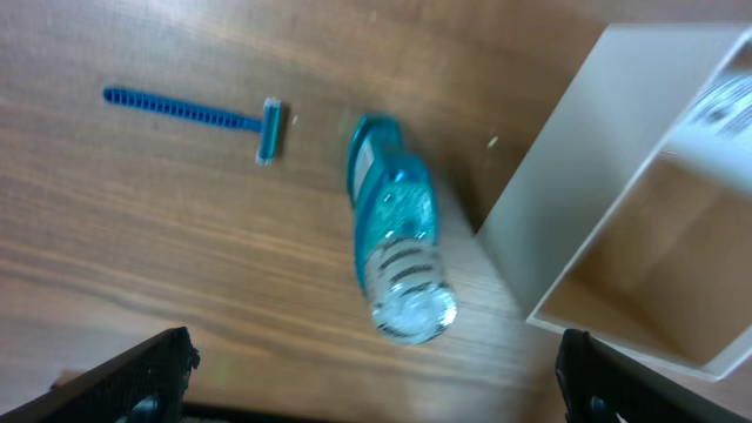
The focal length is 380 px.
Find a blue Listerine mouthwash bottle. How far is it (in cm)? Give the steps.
Pixel: (393, 195)
Edge pixels: (354, 236), (438, 220)
Apparent size = √((438 - 354)² + (236 - 220)²) = 86 px
True size ≈ 3.8 cm
Distance = focal length × true size / apparent size = 380 × 3.8 / 86 = 16.8 cm
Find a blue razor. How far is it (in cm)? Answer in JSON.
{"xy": [121, 95], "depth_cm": 25.7}
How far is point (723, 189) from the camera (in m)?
0.330
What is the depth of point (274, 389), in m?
0.395
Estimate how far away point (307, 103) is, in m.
0.271
